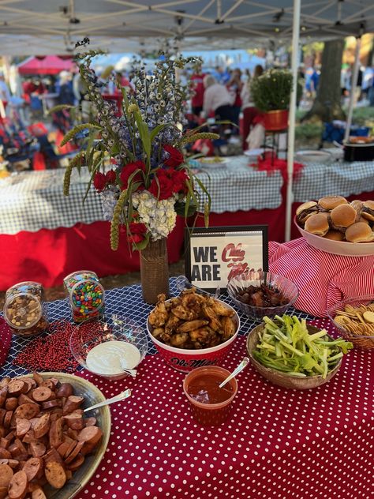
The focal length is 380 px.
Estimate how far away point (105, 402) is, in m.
1.077
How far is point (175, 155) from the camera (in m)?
1.345
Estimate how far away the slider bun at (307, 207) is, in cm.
182.5
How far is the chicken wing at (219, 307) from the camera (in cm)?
129.8
